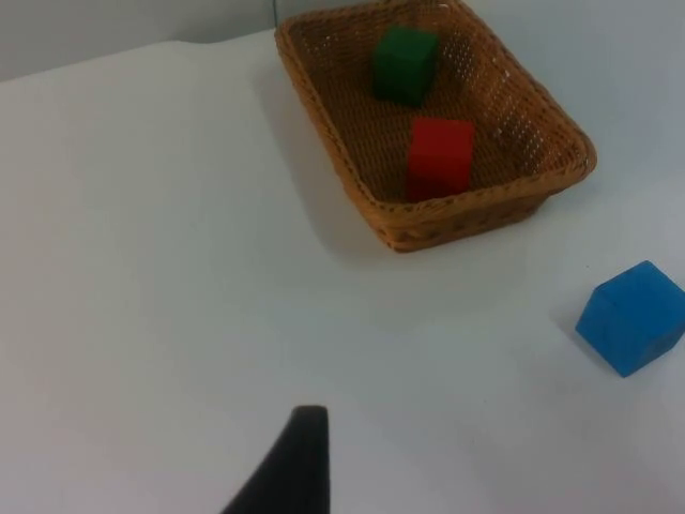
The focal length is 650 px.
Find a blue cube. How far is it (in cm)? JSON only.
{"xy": [632, 321], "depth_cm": 42.5}
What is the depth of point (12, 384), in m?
0.443
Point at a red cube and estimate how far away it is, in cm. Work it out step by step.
Location: (441, 152)
Opposite edges: (408, 158), (470, 164)
Size in the image = √((470 - 408)² + (164 - 158)²) = 62 px
Physical size ≈ 4.7 cm
Depth = focal length × physical size / size in the image = 650 × 4.7 / 62 = 49.3 cm
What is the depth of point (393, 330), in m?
0.476
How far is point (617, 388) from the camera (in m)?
0.449
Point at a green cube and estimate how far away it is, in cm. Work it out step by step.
Location: (405, 54)
Opposite edges: (396, 101), (411, 29)
Size in the image = √((411 - 396)² + (101 - 29)²) = 74 px
Physical size ≈ 6.6 cm
Depth = focal length × physical size / size in the image = 650 × 6.6 / 74 = 58.0 cm
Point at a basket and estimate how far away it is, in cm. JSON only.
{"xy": [531, 152], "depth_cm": 55.9}
